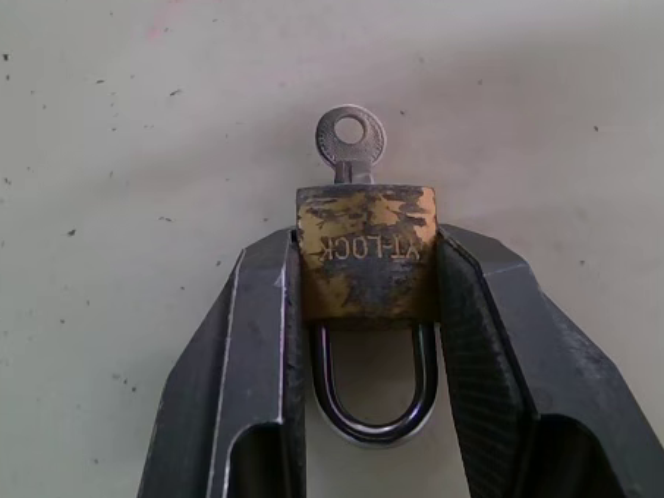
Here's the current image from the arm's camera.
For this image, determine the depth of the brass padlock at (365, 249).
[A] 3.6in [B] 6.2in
[A]

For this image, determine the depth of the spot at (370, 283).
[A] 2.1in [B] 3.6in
[B]

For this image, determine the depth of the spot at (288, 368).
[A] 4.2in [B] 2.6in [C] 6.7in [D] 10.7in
[B]

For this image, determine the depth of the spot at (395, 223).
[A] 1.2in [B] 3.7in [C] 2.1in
[B]

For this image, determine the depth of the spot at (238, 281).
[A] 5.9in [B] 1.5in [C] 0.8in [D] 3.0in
[D]

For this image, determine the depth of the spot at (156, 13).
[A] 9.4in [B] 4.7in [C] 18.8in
[B]

